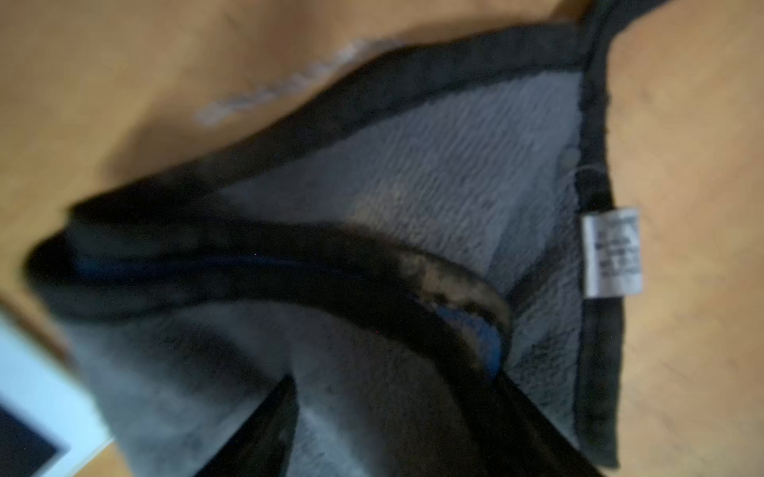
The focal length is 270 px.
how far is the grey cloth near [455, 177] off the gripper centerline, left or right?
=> right 2cm
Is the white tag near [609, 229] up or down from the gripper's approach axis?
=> up
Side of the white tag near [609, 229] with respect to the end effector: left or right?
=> right
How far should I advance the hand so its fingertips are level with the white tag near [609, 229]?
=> about 1cm
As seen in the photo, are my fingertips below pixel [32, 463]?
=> no
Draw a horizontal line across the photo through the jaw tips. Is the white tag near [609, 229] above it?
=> yes
